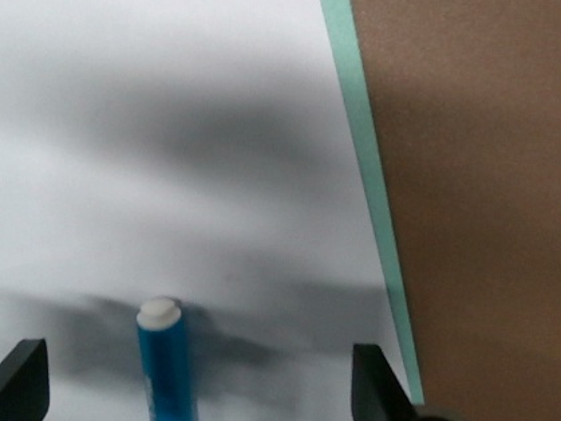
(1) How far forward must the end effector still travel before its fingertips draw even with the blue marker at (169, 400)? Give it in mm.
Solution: 14
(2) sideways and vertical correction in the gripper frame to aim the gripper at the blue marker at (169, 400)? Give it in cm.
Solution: 1.3 to the left, 2.3 down
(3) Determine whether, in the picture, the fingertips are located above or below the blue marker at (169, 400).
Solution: above
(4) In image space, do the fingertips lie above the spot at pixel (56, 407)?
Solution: yes
